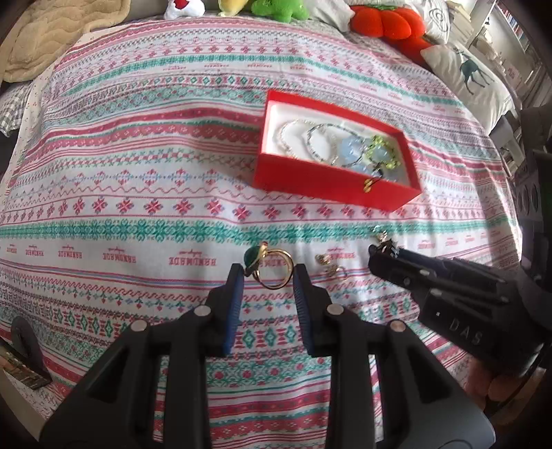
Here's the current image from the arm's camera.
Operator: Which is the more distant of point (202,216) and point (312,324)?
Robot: point (202,216)
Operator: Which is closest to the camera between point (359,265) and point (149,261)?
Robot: point (149,261)
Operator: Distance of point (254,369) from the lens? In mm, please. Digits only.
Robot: 139
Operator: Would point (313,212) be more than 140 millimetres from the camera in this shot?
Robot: Yes.
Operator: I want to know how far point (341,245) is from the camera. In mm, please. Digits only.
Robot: 206
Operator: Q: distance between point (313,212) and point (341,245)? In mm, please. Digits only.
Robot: 45
